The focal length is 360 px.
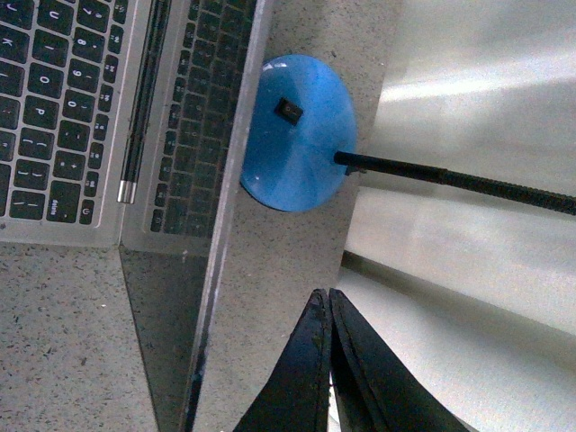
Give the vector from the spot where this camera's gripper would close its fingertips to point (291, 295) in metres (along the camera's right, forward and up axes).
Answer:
(-0.005, 0.272, -0.055)

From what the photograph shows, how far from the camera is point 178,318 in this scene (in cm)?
8.7

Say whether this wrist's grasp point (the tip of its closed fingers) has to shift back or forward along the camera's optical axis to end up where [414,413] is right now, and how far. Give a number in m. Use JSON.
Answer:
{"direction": "back", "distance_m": 0.041}

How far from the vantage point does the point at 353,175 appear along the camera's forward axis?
15.56 inches

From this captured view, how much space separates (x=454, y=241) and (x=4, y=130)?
1.069 feet

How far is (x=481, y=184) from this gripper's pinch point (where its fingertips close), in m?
0.176

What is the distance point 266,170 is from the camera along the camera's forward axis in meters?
0.307

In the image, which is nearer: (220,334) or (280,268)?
(220,334)

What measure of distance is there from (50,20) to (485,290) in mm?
349

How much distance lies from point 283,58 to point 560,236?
0.823 feet

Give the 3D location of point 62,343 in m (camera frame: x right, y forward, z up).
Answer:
(-0.161, 0.252, -0.087)

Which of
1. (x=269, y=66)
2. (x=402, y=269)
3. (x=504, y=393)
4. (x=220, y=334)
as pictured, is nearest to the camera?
(x=504, y=393)

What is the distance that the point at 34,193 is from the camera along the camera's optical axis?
0.717 feet

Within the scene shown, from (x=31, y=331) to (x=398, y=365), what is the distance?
0.262 metres

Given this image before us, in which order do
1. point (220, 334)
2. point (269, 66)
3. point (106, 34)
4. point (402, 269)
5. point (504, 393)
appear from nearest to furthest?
1. point (106, 34)
2. point (504, 393)
3. point (269, 66)
4. point (220, 334)
5. point (402, 269)

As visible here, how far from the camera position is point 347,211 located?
0.398 m

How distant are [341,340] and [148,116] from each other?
0.739 ft

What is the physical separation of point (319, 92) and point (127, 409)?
31.4cm

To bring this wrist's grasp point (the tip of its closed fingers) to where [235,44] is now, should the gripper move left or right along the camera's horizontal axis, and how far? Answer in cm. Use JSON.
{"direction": "left", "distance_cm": 1.8}

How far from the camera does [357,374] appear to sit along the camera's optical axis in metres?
0.072

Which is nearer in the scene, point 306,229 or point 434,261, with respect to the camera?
point 434,261

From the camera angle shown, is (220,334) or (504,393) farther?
(220,334)

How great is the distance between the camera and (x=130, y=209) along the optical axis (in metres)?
0.256

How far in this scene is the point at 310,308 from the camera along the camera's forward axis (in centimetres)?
8.8

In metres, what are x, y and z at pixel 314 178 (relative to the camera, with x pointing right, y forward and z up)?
(0.024, 0.333, 0.039)

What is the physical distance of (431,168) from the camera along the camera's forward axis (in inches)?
9.97

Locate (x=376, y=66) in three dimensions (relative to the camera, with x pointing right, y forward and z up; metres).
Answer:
(0.095, 0.383, 0.166)
